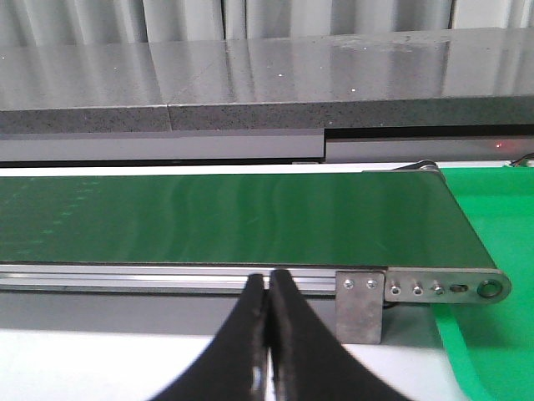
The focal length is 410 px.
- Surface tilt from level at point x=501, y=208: 7 deg
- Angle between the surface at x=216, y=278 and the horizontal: 84 deg
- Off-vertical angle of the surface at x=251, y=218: 90 deg
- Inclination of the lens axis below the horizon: 30 deg
